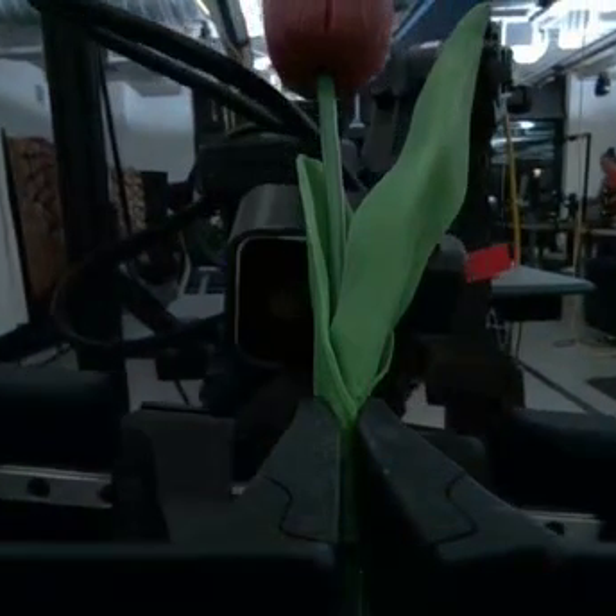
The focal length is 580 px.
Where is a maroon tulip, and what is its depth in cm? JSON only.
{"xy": [328, 36], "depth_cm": 13.3}
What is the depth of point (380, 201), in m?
0.124
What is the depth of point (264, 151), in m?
0.211
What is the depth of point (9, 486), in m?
0.150
